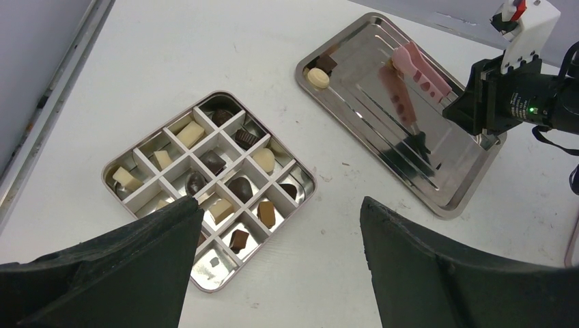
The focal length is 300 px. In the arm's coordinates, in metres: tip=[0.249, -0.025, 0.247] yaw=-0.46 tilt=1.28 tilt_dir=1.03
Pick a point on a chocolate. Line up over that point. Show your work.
Chocolate: pixel (239, 186)
Where the gripper would land: (240, 248)
Error right in the image ≈ -0.005 m
Error up in the image ≈ 0.075 m
Image right, in the arm's axes = (cos(yaw), sin(yaw)) = (cos(-0.46), sin(-0.46)) = (0.896, -0.444)
Image up, in the arm's axes = (-sin(yaw), cos(yaw)) = (0.444, 0.896)
Move = error right * image right + error up * image up = -0.005 * (0.896, -0.444) + 0.075 * (0.444, 0.896) = (0.029, 0.069) m
Goal = tip + move = (0.249, -0.025) + (0.029, 0.069) = (0.278, 0.044) m
Length of the move = sqrt(0.029^2 + 0.069^2) = 0.075 m
Lined up before the move (within 0.02 m)? 0.075 >= 0.02, so no
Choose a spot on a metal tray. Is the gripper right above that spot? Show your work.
Metal tray: pixel (439, 158)
Where the gripper would land: (240, 248)
Error right in the image ≈ 0.321 m
Error up in the image ≈ 0.158 m
Image right, in the arm's axes = (cos(yaw), sin(yaw)) = (cos(-0.46), sin(-0.46)) = (0.896, -0.444)
Image up, in the arm's axes = (-sin(yaw), cos(yaw)) = (0.444, 0.896)
Move = error right * image right + error up * image up = 0.321 * (0.896, -0.444) + 0.158 * (0.444, 0.896) = (0.358, -0.001) m
Goal = tip + move = (0.249, -0.025) + (0.358, -0.001) = (0.607, -0.026) m
Length of the move = sqrt(0.358^2 + (-0.001)^2) = 0.358 m
Lined up (within 0.02 m)? 0.358 >= 0.02, so no
